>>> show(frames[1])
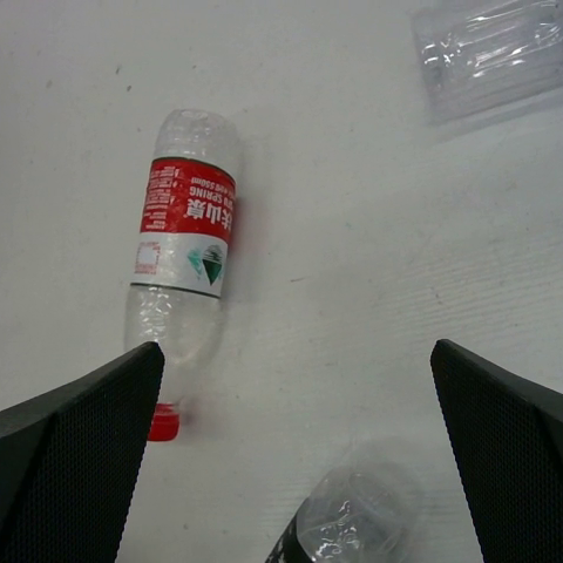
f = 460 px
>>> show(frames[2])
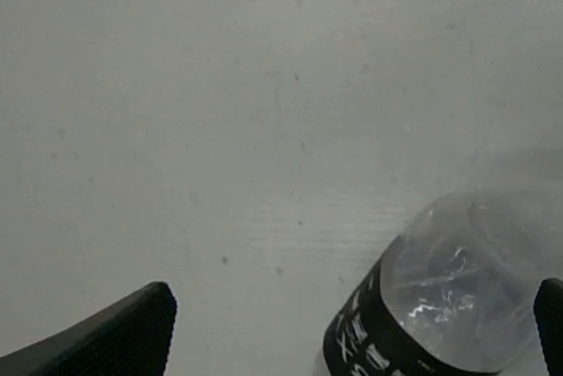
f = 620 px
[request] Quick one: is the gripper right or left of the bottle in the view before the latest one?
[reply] right
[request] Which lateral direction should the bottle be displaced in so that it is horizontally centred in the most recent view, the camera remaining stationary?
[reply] left
